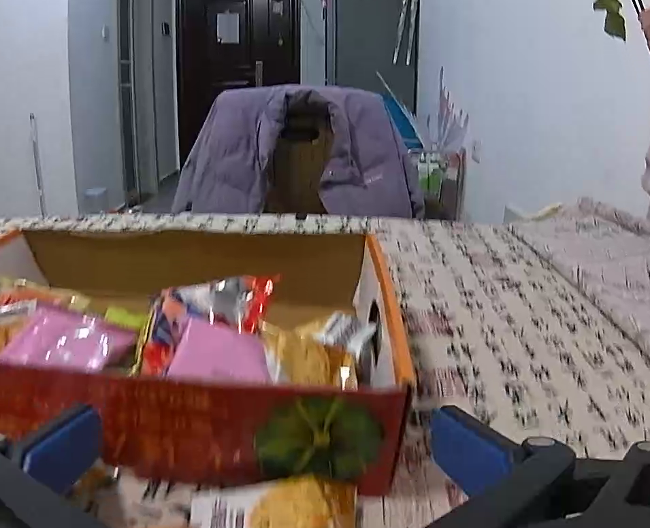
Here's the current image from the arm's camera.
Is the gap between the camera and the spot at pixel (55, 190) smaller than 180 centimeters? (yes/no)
No
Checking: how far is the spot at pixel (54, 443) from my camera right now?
Around 9 centimeters
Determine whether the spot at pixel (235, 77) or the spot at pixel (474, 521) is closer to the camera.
The spot at pixel (474, 521)
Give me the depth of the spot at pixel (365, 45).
Around 288 centimeters
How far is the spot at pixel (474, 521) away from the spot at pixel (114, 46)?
Around 365 centimeters
